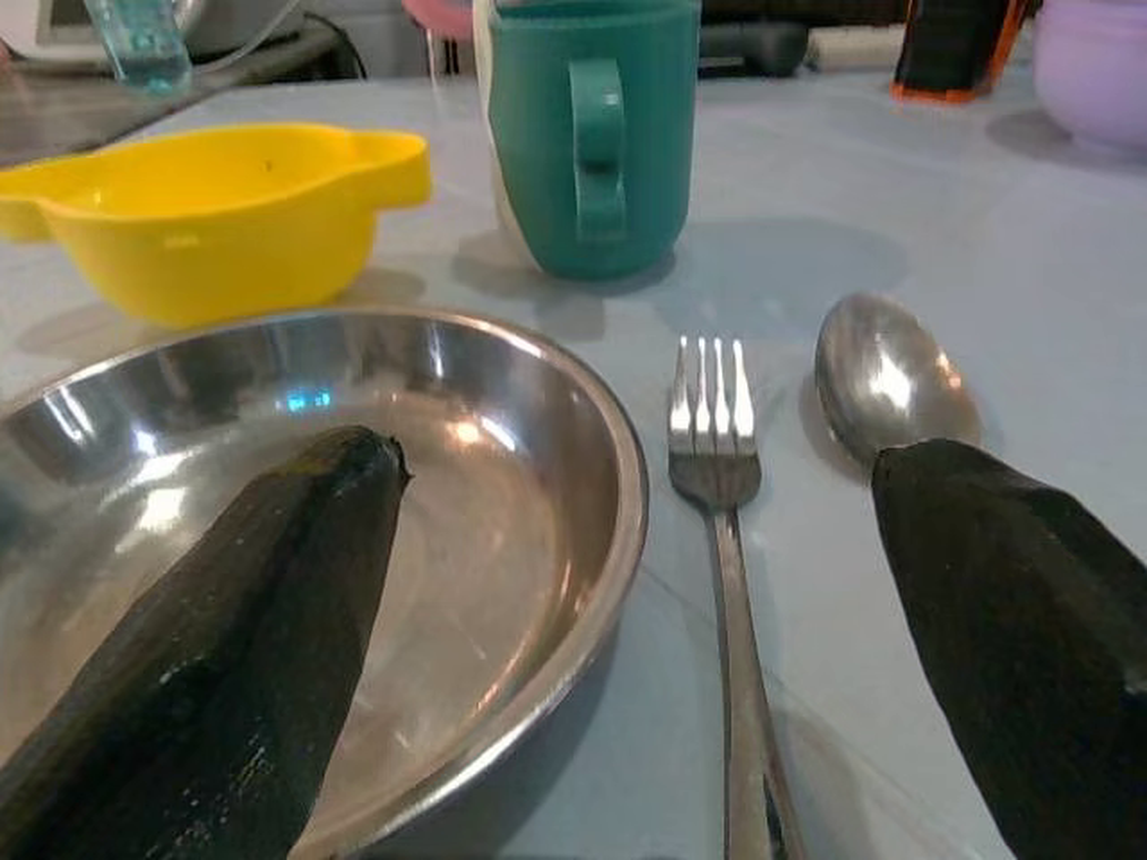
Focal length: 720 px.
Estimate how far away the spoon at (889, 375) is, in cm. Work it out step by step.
Real size ≈ 3.4 cm
Endpoints: (820, 394), (949, 359)
Apparent size = sqrt((949 - 820)^2 + (394 - 359)^2) = 134 px
Depth = focal length * real size / apparent size = 720 * 3.4 / 134 = 18.3 cm
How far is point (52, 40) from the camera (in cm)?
65.5
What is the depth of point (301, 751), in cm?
6.9
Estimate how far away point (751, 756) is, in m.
0.119
